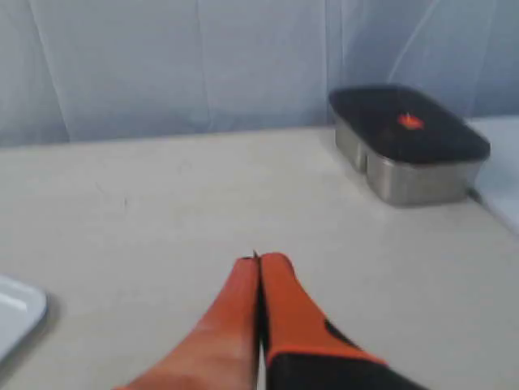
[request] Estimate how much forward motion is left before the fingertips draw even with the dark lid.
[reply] 37.1 cm
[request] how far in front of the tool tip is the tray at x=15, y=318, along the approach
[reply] 18.7 cm
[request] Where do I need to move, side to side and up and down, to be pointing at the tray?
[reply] left: 21.0 cm, down: 16.1 cm
